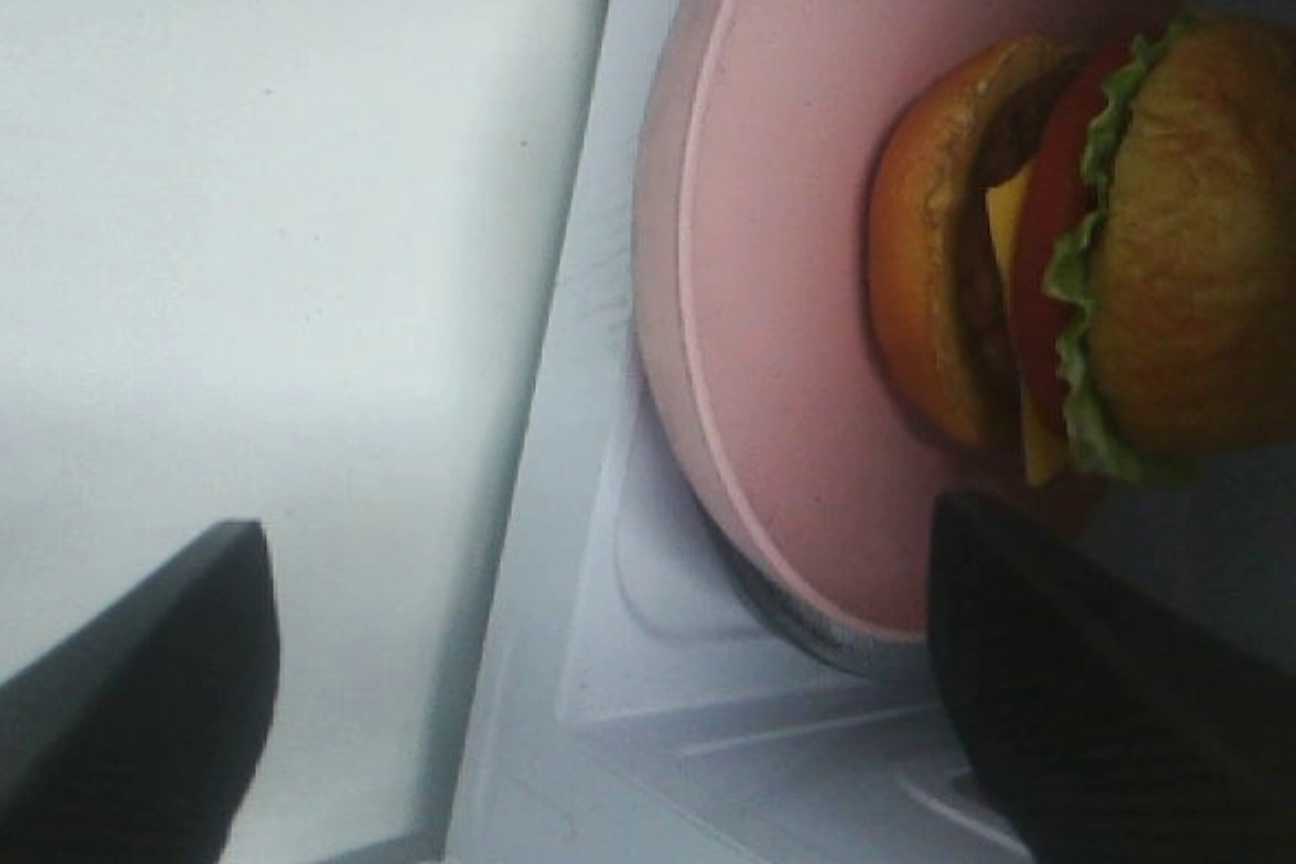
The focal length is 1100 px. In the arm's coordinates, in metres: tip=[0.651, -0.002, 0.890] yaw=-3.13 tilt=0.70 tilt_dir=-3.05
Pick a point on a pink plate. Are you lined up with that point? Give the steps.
Pink plate: pixel (812, 203)
Where the gripper would land if lowered straight down: (129, 309)
Gap right in the image ≈ 0.150 m
Gap up in the image ≈ 0.009 m
Image right, in the arm's axes = (cos(yaw), sin(yaw)) = (cos(-3.13), sin(-3.13)) = (-1.000, -0.012)
Image up, in the arm's axes = (-sin(yaw), cos(yaw)) = (0.012, -1.000)
Move = gap right · image right + gap up · image up = 0.150 · (-1.000, -0.012) + 0.009 · (0.012, -1.000) = (-0.150, -0.011) m
New position = tip + move = (0.651, -0.002) + (-0.150, -0.011) = (0.501, -0.013) m
Length of the move = √((-0.150)² + (-0.011)²) = 0.150 m
Lined up (within 0.02 m)? 0.150 ≥ 0.02, so no
